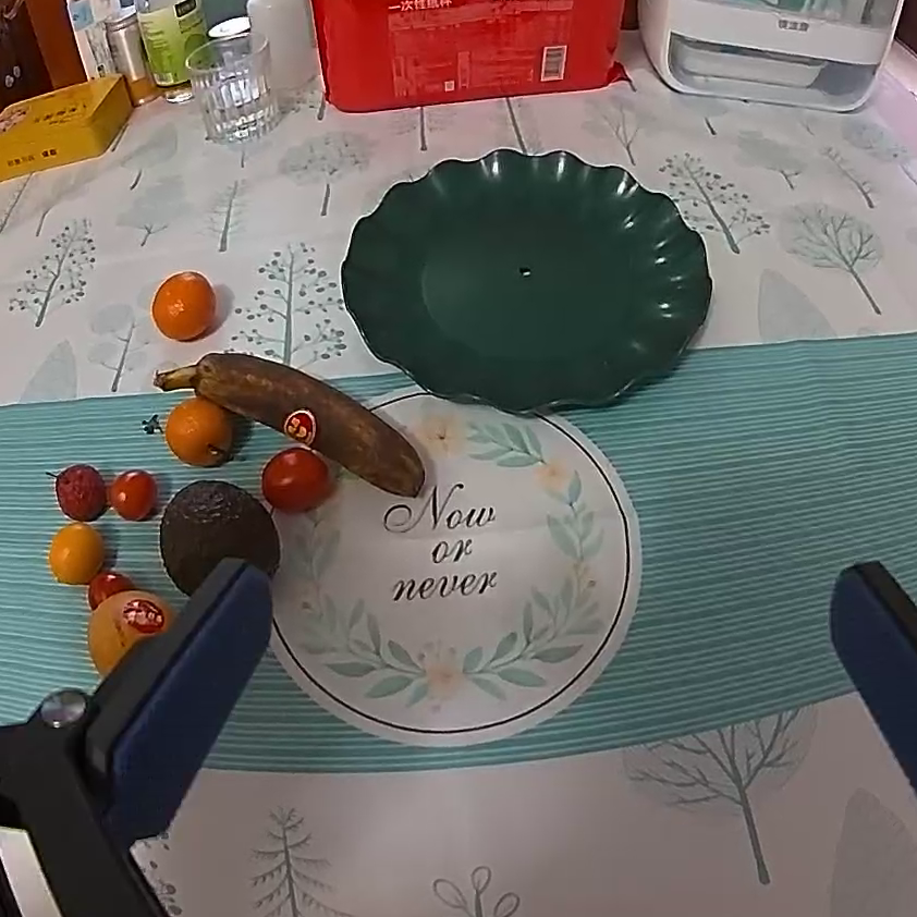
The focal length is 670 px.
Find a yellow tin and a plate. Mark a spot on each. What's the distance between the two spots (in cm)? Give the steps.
Yellow tin: pixel (53, 130), depth ~ 51.2 cm
Plate: pixel (527, 288), depth ~ 43.7 cm
Offset across the image ~ 53.5 cm
Depth offset = 51.2 - 43.7 = 7.5 cm
Total distance = sqrt(offset across the image**2 + depth offset**2) = sqrt(53.5**2 + 7.5**2) = 54.0 cm
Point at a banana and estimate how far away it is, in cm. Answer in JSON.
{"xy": [309, 420], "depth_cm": 33.8}
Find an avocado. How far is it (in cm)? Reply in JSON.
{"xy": [217, 533], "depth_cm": 27.6}
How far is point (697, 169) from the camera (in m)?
0.55
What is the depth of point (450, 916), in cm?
21.7
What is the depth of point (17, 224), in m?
0.48
